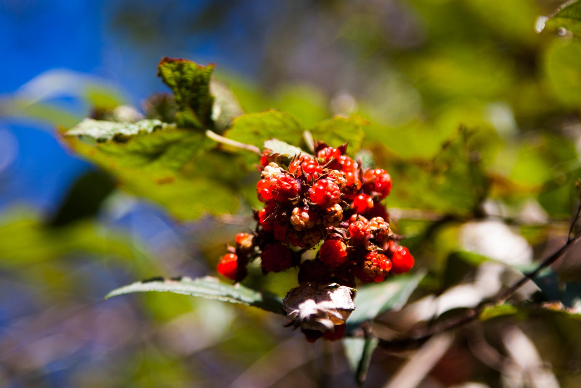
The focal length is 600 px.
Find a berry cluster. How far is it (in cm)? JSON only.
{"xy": [321, 219], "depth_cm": 16.1}
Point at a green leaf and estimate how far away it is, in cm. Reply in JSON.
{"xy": [206, 292], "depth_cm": 17.0}
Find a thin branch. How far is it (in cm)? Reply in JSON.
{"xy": [233, 143], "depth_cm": 20.1}
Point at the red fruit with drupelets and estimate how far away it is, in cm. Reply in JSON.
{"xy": [374, 268], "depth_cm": 16.5}
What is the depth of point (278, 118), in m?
0.187
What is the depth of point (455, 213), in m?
0.246
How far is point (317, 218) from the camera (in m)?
0.160
